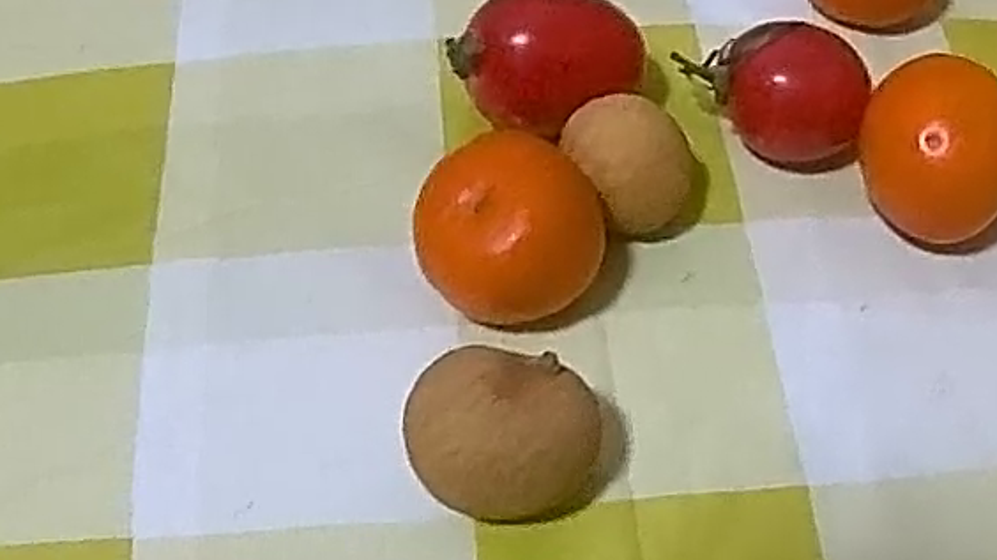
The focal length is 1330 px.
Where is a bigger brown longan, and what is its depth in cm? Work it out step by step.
Location: (504, 435)
Edge pixels: (501, 525), (523, 353)
Size in the image = sqrt((523 - 501)^2 + (525 - 353)^2) = 173 px
Physical size ≈ 2.7 cm
Distance from the camera = focal length * physical size / size in the image = 1330 * 2.7 / 173 = 20.8 cm
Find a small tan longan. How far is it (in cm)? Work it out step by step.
Location: (628, 165)
Edge pixels: (596, 99), (675, 227)
Size in the image = sqrt((675 - 596)^2 + (227 - 99)^2) = 150 px
Physical size ≈ 2.7 cm
Distance from the camera = focal length * physical size / size in the image = 1330 * 2.7 / 150 = 23.9 cm
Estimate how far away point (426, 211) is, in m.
0.221
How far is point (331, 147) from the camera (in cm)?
25.5
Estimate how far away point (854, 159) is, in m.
0.255
